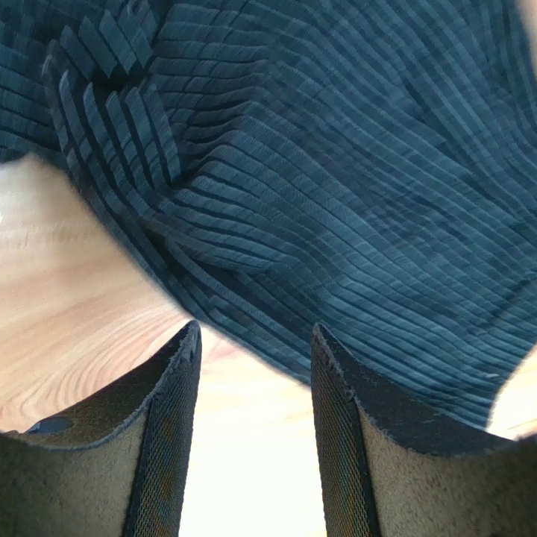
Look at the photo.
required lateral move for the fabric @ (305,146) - Right
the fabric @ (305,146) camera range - 0.160 m
